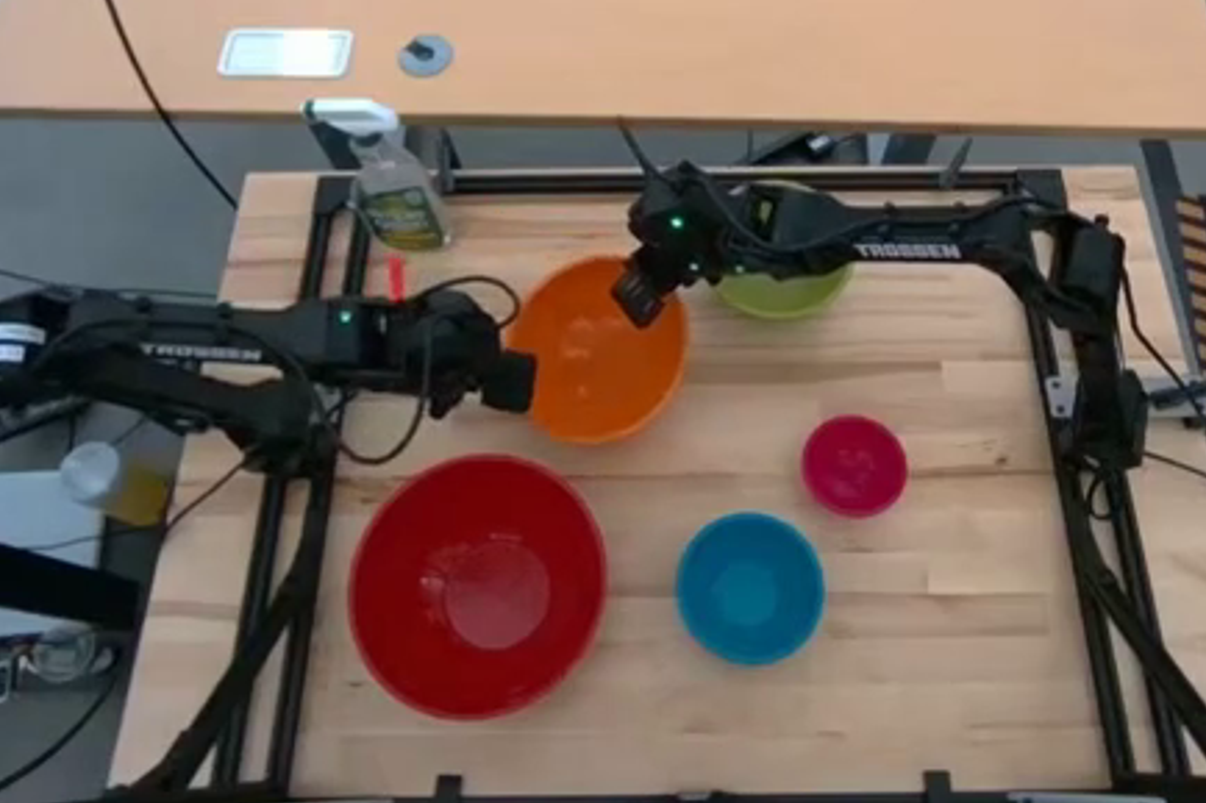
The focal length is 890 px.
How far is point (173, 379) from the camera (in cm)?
82.2
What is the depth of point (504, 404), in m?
0.894
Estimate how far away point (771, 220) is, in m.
0.817
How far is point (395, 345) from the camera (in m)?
0.793
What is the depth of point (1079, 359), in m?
0.829
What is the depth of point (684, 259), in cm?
90.8
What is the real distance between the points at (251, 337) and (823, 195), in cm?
50.9
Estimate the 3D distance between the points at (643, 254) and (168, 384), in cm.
47.0
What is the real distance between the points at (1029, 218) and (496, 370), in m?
0.524
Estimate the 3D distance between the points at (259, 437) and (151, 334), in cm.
21.4
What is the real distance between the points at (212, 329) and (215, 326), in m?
0.003
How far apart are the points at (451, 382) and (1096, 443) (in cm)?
66.8
